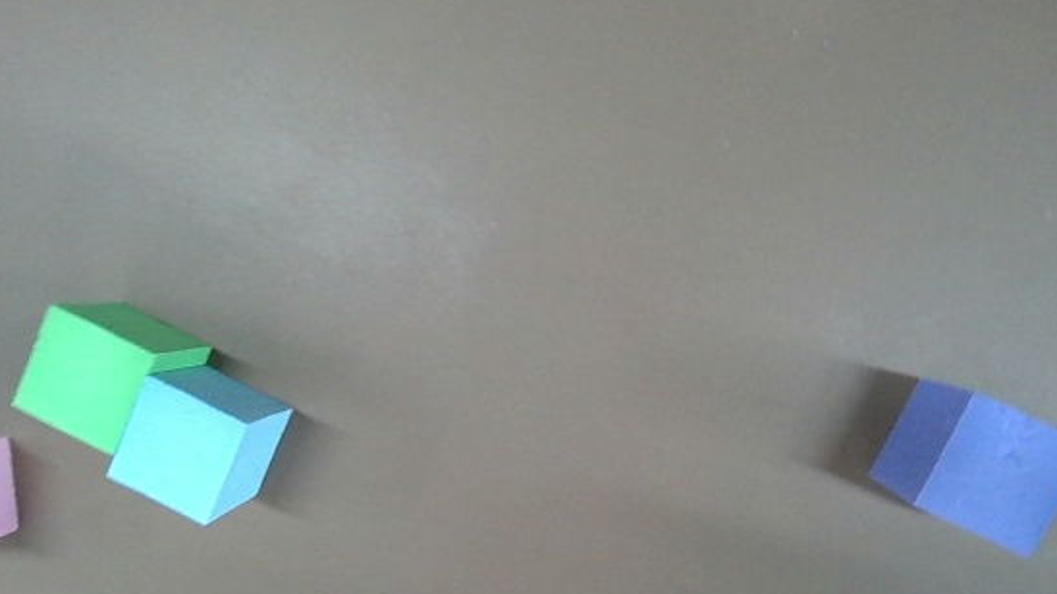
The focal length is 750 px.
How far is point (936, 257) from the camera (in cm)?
39.5
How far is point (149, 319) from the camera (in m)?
0.434
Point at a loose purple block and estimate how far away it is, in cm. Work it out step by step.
Location: (984, 469)
Edges: (952, 523), (1006, 405)
Size in the image = √((1006 - 952)² + (523 - 405)²) = 130 px
Physical size ≈ 6.0 cm
Depth = focal length · physical size / size in the image = 750 · 6.0 / 130 = 34.6 cm
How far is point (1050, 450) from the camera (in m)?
0.343
